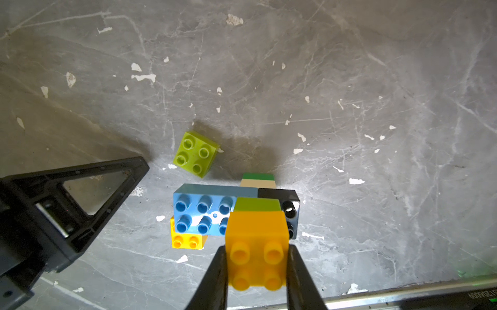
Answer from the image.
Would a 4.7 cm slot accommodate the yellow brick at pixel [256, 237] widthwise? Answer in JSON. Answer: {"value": true}
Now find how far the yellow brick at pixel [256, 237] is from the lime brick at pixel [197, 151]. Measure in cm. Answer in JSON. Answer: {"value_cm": 10.4}
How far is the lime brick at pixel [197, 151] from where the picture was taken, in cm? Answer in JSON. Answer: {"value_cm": 16.3}
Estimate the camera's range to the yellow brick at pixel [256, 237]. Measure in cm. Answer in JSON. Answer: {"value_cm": 8.5}
